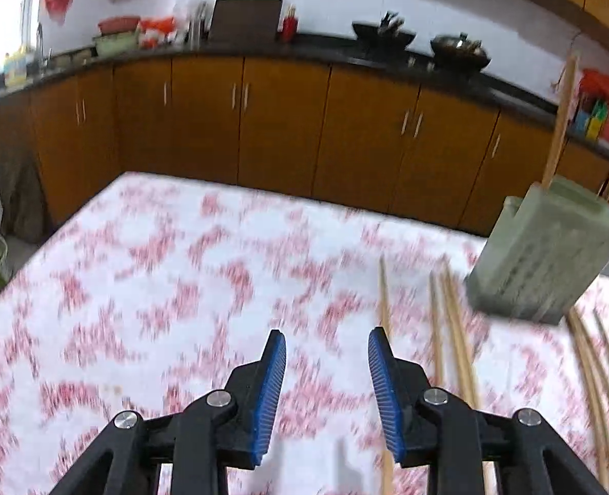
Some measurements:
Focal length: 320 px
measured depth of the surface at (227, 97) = 130.7 centimeters.
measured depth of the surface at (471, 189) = 135.9 centimeters.
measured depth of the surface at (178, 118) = 139.7 centimeters.
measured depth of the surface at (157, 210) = 35.9 centimeters.
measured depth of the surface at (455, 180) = 135.4 centimeters.
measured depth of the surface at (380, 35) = 116.4 centimeters.
